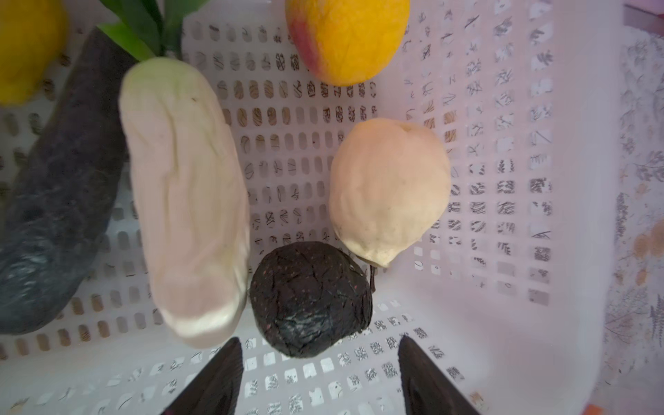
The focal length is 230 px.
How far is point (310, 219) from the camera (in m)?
0.168
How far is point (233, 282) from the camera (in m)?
0.117
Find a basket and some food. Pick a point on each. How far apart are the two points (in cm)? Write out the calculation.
Basket: pixel (494, 290), depth ≈ 12.7 cm
Food: pixel (310, 294), depth ≈ 11.6 cm
Difference in the image plane ≈ 10.1 cm
Depth difference = 12.7 - 11.6 = 1.1 cm
Total distance = sqrt(difference in the image plane^2 + depth difference^2) = sqrt(10.1^2 + 1.1^2) = 10.2 cm
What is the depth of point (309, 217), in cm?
16.7
